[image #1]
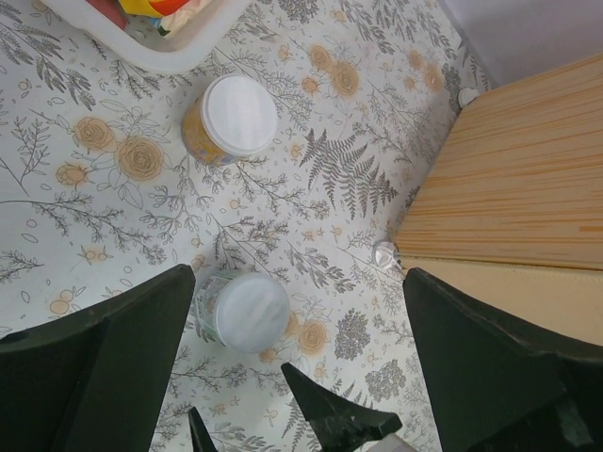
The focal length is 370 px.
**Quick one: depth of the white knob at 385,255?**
I'd estimate 46.5 cm.

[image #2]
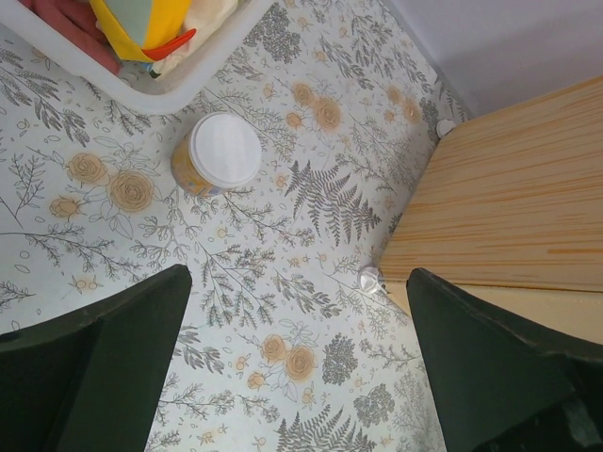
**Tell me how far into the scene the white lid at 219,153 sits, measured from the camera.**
Roughly 31.3 cm.

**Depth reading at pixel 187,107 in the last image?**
That's 37.6 cm.

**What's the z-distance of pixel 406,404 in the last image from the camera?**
Somewhere near 51.8 cm.

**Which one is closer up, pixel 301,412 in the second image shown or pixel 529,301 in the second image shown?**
Pixel 529,301 in the second image shown is nearer.

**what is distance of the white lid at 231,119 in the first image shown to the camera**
The camera is 29.2 cm from the white lid at 231,119 in the first image shown.

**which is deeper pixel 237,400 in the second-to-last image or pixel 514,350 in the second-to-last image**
The farther one is pixel 237,400 in the second-to-last image.

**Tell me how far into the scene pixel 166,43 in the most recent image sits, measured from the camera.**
29.4 cm from the camera.

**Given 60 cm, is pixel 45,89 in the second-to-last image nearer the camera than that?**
yes

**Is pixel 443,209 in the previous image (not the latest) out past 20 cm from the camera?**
yes

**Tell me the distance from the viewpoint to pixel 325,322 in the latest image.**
45.1 cm or so.

